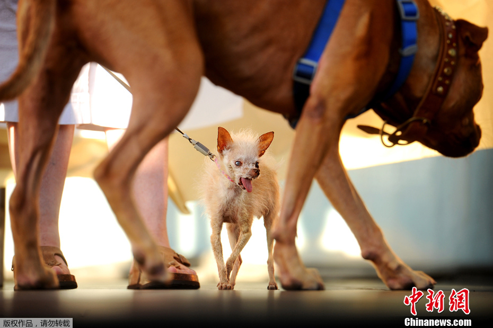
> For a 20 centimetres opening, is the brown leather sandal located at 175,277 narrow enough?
Yes
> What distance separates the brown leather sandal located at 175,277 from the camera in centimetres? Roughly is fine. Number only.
166
